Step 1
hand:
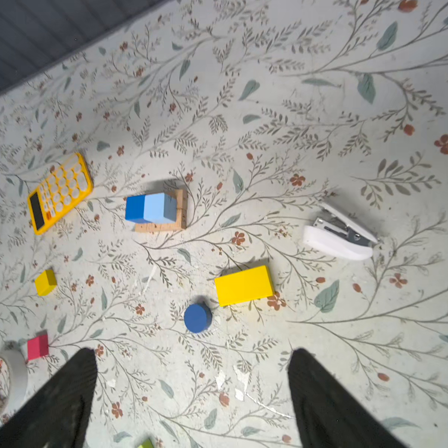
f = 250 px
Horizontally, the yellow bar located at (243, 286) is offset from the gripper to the right.
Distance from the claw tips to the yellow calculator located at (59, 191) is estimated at 0.432 m.
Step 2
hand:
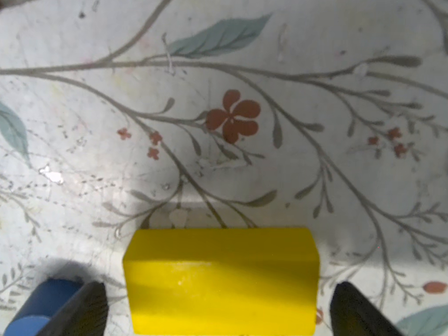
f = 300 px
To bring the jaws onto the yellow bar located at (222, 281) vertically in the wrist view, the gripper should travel 0.008 m up.
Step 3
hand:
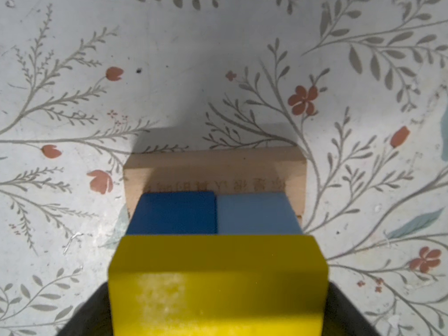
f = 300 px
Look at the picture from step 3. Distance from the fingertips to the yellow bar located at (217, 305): 0.014 m.
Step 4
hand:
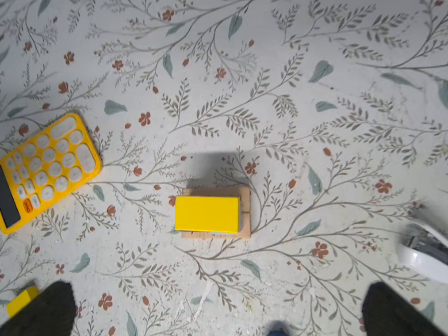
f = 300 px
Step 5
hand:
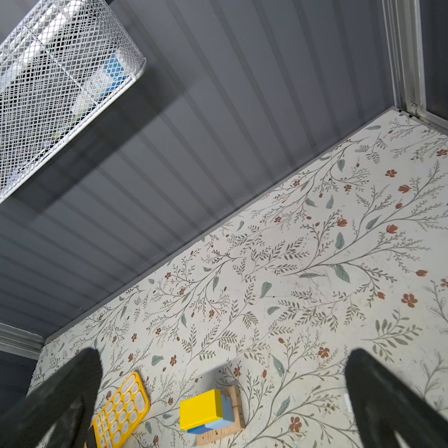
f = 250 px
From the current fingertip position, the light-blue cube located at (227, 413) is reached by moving 0.008 m right, 0.290 m down and 0.133 m forward.
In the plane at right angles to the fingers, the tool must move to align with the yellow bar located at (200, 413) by 0.029 m left and 0.281 m down.
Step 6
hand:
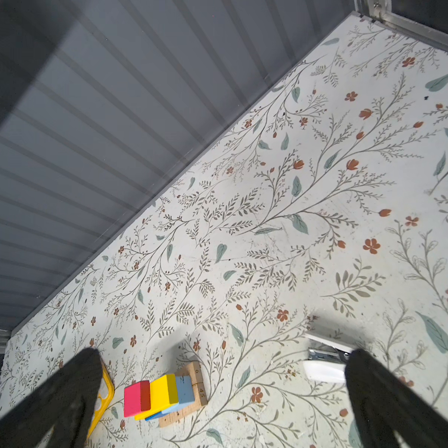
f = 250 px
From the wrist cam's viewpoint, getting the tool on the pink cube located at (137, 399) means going down.
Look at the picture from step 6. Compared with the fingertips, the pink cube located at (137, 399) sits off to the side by 0.100 m left.
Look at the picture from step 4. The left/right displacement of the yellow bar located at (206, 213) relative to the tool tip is 0.010 m left.
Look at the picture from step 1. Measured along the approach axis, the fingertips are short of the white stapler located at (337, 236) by 0.138 m.
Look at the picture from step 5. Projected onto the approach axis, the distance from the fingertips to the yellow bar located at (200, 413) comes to 0.129 m.
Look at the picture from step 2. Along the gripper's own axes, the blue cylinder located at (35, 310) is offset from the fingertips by 0.062 m left, 0.011 m down and 0.004 m forward.
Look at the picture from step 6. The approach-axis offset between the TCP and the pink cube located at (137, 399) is 0.115 m.
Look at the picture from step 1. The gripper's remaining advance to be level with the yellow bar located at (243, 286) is 0.150 m.
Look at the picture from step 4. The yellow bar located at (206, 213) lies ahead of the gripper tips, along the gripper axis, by 0.153 m.
